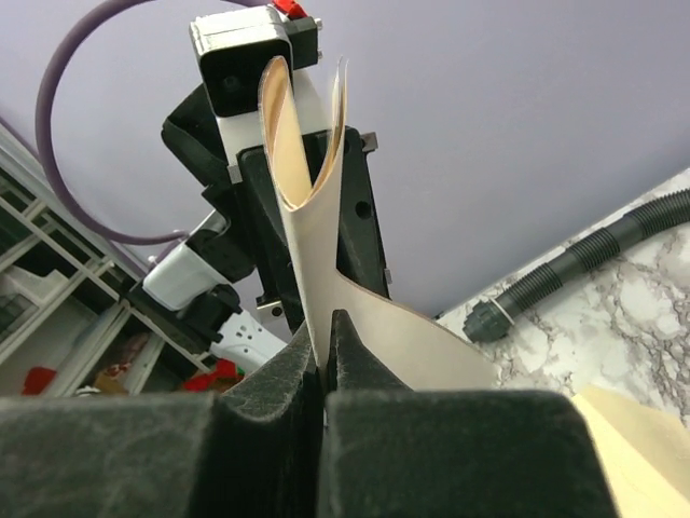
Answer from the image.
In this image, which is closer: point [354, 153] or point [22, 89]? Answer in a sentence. It's point [354, 153].
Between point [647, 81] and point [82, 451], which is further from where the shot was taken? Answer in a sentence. Point [647, 81] is further.
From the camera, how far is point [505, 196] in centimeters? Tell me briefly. Close to 75.9 cm.
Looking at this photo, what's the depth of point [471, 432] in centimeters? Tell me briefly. 3.2 cm, roughly.
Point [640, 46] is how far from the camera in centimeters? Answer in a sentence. I'd estimate 64.9 cm.
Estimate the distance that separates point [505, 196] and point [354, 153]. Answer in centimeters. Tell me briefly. 62.1 cm or so.
